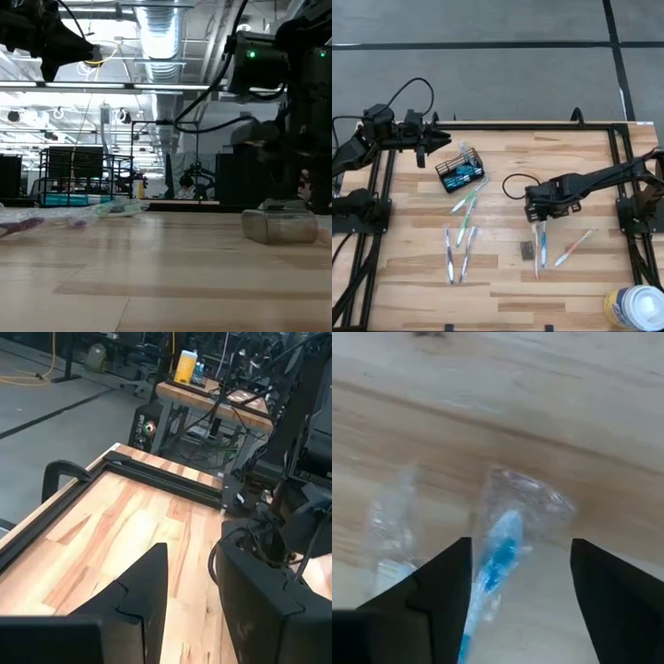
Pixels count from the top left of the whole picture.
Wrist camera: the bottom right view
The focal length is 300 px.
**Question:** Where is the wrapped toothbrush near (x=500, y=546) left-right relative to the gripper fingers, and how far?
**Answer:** Left by 0.008 metres.

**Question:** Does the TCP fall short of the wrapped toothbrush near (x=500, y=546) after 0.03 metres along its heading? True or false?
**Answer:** False.

